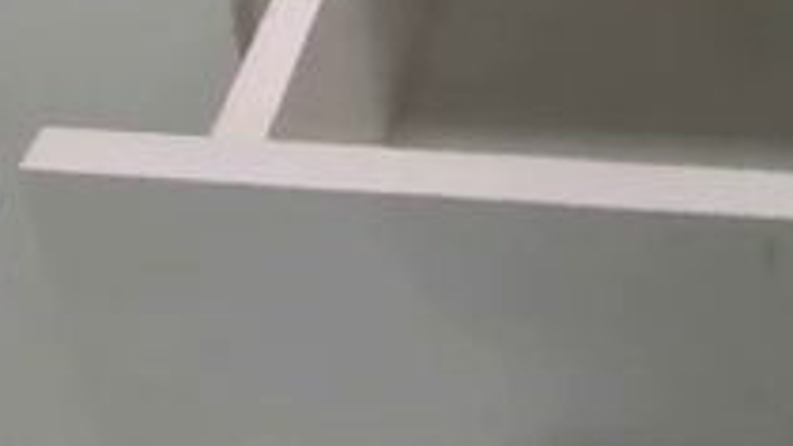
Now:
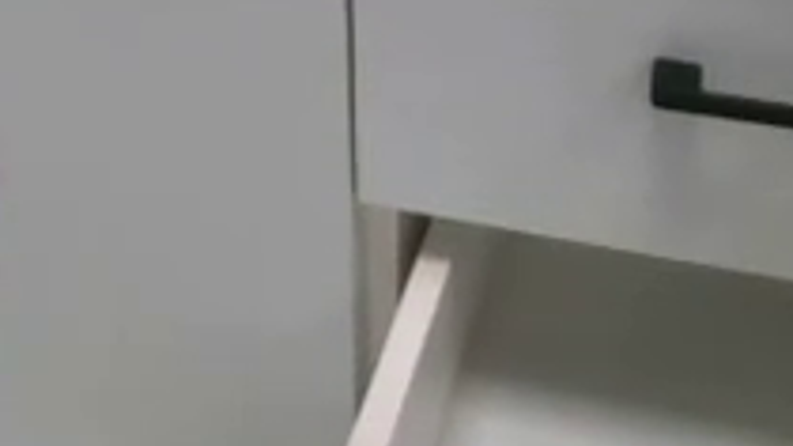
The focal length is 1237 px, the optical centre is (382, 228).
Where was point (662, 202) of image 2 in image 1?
out of view
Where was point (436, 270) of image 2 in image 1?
out of view
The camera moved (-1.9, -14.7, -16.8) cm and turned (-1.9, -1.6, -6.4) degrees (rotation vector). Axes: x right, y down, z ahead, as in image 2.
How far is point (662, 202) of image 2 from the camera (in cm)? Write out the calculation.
In image 1: out of view, so can't triangulate
Depth ≈ 55.1 cm
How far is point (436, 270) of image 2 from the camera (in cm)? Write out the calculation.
In image 1: out of view, so can't triangulate
Depth ≈ 61.2 cm
